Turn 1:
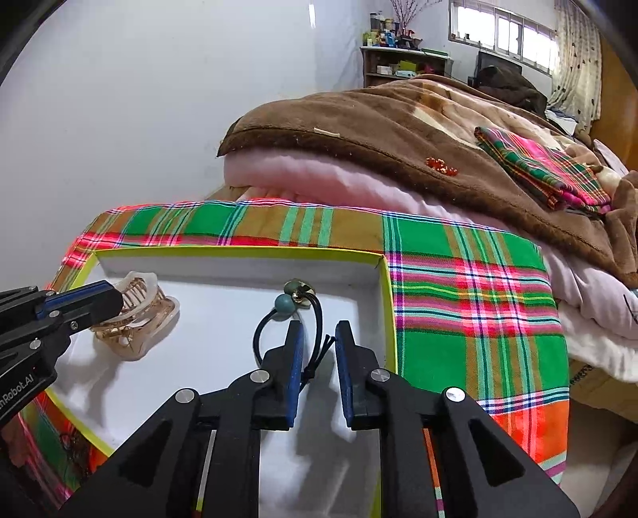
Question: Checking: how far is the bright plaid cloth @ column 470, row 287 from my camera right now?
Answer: about 15.5 centimeters

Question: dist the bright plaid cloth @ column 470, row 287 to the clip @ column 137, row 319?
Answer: about 23.2 centimeters

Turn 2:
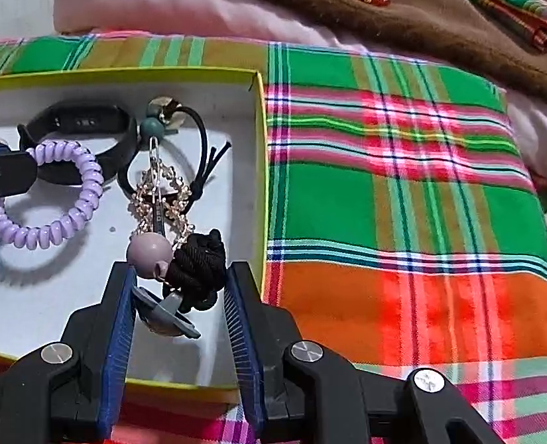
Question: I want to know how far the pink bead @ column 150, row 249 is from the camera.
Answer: about 12.2 centimeters

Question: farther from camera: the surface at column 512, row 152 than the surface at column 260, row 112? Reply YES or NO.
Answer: YES

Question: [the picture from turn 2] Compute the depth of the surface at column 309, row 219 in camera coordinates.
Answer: about 18.3 centimeters

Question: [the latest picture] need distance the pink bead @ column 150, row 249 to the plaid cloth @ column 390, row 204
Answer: about 11.9 centimeters

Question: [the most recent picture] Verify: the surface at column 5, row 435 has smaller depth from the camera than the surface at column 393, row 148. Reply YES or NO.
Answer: YES

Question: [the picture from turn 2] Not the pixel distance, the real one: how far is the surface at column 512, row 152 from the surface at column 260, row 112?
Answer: about 16.2 centimeters

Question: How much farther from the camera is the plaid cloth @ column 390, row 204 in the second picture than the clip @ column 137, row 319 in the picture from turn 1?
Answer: 6.7 centimeters

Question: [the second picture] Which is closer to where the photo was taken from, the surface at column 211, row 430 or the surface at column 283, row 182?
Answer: the surface at column 211, row 430

